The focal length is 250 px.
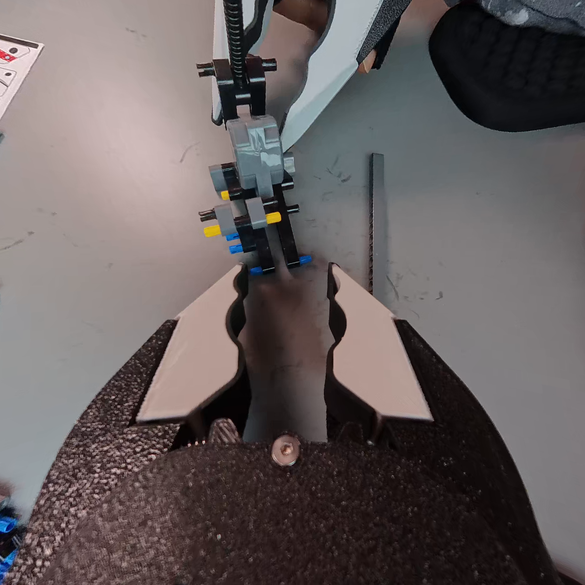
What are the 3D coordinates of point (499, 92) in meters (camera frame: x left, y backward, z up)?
(-0.156, -0.186, 0.151)

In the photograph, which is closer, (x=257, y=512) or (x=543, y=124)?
(x=257, y=512)

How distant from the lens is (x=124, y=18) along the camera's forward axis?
7.69 inches

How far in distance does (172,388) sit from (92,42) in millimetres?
275

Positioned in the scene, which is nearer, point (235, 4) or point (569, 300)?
point (235, 4)

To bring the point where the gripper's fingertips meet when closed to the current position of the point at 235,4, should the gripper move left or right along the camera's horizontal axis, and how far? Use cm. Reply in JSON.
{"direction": "left", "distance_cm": 2.0}

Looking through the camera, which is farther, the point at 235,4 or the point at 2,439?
the point at 2,439

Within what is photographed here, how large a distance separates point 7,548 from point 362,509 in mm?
173

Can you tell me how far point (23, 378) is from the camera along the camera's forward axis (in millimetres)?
131

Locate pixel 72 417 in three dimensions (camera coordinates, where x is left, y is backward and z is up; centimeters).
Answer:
(11.6, -12.9, -6.5)

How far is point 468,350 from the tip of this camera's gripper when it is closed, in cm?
12.2

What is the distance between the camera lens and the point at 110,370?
0.446ft

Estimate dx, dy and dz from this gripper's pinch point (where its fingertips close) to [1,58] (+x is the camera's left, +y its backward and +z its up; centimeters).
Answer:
(20.9, -2.4, 15.4)

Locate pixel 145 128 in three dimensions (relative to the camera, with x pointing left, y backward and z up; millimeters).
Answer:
(104, -174, 116)

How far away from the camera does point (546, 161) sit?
0.196 metres

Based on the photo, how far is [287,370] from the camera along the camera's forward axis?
5.66 inches

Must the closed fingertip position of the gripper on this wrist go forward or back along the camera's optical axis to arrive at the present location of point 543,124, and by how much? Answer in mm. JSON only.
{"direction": "forward", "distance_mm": 44}

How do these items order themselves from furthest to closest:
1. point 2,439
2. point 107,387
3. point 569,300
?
point 569,300
point 2,439
point 107,387

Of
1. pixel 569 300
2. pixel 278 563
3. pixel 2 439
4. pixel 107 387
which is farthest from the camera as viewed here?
pixel 569 300

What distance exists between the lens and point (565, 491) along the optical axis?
0.139 metres

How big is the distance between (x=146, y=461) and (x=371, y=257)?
0.151m

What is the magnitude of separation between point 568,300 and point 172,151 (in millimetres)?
292

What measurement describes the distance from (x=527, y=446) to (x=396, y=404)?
14.8cm

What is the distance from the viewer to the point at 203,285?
15.2cm

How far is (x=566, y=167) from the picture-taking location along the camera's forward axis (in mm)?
196

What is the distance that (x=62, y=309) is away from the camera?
14.1 cm

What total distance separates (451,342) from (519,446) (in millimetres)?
67
